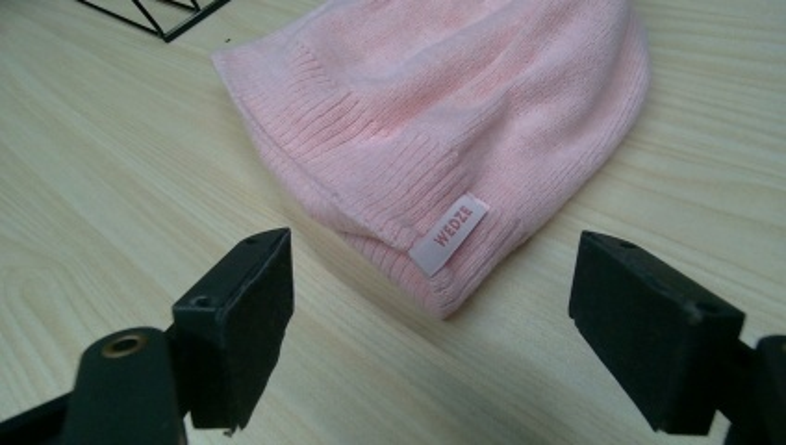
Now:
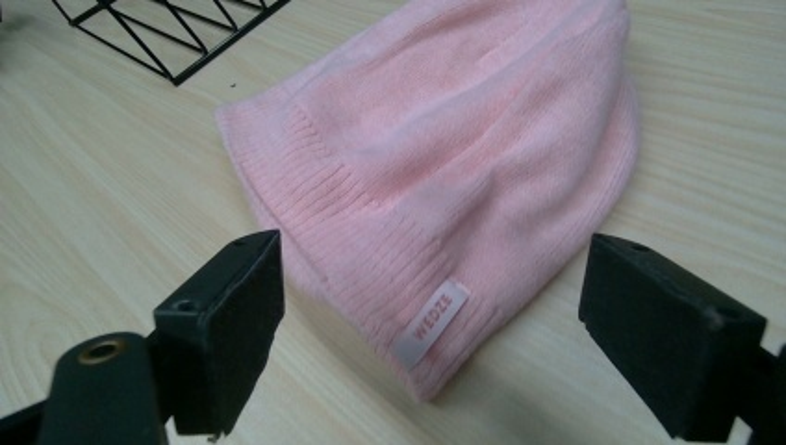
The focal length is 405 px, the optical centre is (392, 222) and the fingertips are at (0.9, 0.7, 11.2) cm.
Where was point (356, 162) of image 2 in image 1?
[364, 89]
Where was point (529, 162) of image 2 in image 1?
[544, 81]
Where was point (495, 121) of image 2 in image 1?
[507, 46]
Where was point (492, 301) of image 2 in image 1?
[512, 214]
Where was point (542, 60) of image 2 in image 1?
out of view
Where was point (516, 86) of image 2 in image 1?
[527, 10]
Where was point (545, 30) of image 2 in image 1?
out of view
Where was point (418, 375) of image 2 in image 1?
[439, 282]
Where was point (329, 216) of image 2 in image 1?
[336, 144]
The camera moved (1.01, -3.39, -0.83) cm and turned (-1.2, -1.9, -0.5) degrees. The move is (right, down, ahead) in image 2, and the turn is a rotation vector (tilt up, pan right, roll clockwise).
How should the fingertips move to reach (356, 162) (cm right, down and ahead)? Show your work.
Match in image 1: (364, 89)
Lens distortion: small
With the camera's turn undone = (364, 89) rotated by (1.2, 1.9, 0.5) degrees = (379, 80)
Shift in y = 80 − 162 = -82 px
Pixels from centre = 80 − 222 = -142 px
Depth = (focal length × move down − pixels from centre × move ahead) / shift = (405 × (-3.39) − (-142) × (-0.83)) / (-82) = (-1372.95 − 117.86) / (-82) = -1490.81 / (-82) = 18.2 cm
Right of the camera = (x − centre x) × depth / focal length = (356 − 392) × 18.2 / 405 = -1.6 cm
Down from the camera = (y − centre y) × depth / focal length = (162 − 222) × 18.2 / 405 = -2.7 cm
From the fingertips = (right, down, depth) − fingertips = (-1.6, -2.7, 18.2) − (0.9, 0.7, 11.2) = (-2.5, -3.4, 7.0) cm
If I closed now, would that point be between the fingertips? no
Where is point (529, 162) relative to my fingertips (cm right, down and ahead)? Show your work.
Match in image 1: (544, 81)
Lens distortion: small
With the camera's turn undone = (544, 81) rotated by (1.2, 1.9, 0.5) degrees = (562, 71)
Shift in y = 71 − 162 = -91 px
Pixels from centre = 71 − 222 = -151 px
Depth = (focal length × move down − pixels from centre × move ahead) / shift = (405 × (-3.39) − (-151) × (-0.83)) / (-91) = (-1372.95 − 125.33) / (-91) = -1498.28 / (-91) = 16.5 cm
Right of the camera = (x − centre x) × depth / focal length = (529 − 392) × 16.5 / 405 = 5.6 cm
Down from the camera = (y − centre y) × depth / focal length = (162 − 222) × 16.5 / 405 = -2.4 cm
From the fingertips = (right, down, depth) − fingertips = (5.6, -2.4, 16.5) − (0.9, 0.7, 11.2) = (4.7, -3.1, 5.3) cm
If I closed now, would that point be between the fingertips? no
